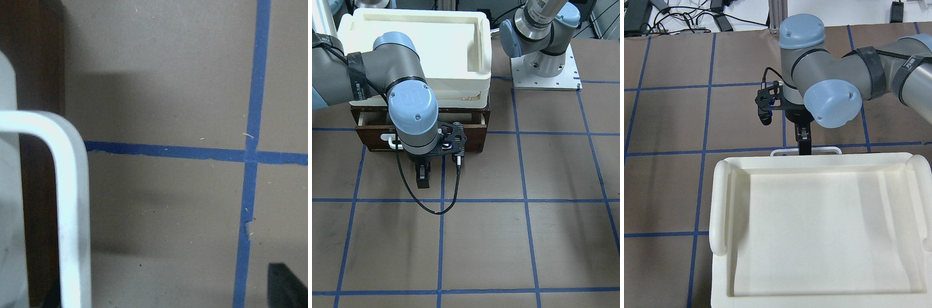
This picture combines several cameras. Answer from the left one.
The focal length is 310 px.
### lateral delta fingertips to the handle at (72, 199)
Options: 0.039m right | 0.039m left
0.039m left

